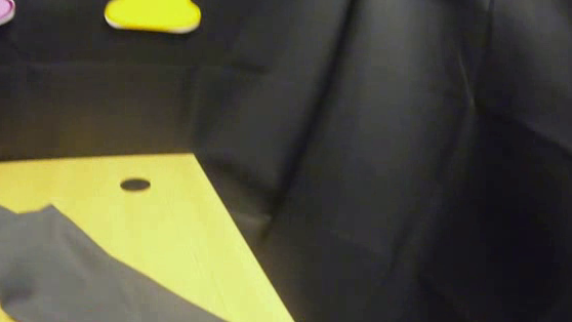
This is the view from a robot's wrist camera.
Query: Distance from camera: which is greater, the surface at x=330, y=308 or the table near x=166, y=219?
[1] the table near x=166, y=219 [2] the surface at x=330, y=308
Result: 2
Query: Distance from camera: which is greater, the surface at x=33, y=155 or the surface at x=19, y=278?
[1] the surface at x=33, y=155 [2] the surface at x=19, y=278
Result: 1
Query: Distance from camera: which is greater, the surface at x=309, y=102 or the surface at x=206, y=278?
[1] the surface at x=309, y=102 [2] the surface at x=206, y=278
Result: 1
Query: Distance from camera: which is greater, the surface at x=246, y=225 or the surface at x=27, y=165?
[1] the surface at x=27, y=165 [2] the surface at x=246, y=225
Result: 2
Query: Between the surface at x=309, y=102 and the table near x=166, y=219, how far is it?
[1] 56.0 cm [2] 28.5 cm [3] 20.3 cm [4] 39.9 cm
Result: 4
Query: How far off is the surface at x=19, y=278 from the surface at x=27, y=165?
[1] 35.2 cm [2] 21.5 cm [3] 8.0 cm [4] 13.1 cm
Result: 1
